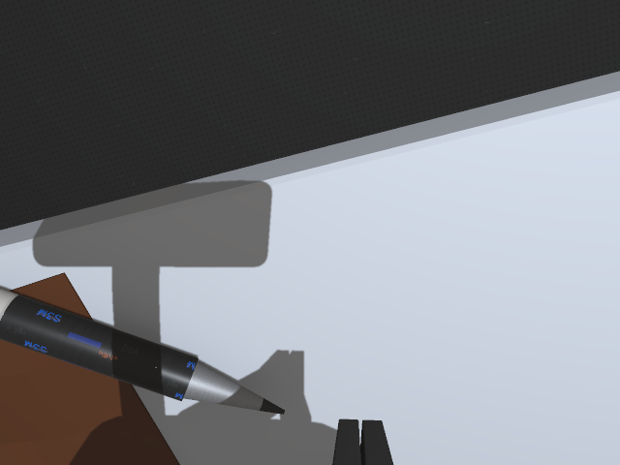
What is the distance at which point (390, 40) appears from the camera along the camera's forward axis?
0.74 metres

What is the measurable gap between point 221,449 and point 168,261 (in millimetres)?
95

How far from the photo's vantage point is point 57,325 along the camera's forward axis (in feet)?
0.67

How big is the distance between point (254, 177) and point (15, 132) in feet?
2.47

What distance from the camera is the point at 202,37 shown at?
749mm

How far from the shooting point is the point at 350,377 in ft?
0.74

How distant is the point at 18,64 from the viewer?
0.77 meters

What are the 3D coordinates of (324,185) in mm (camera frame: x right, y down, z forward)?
(5, -17, 193)

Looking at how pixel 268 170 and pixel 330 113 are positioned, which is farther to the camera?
pixel 330 113

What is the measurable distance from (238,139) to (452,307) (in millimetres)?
638

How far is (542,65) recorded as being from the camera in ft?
2.45

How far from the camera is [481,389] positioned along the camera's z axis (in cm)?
22.6

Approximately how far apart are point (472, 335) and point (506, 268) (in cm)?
3.1

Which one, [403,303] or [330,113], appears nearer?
[403,303]

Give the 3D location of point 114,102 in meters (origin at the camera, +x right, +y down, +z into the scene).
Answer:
(-0.282, -0.188, 0.790)

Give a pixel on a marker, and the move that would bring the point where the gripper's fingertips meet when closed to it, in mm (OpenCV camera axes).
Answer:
[119, 355], offset (-84, -9, 69)

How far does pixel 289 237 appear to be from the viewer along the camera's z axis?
0.20 meters

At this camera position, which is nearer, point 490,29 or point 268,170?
point 268,170
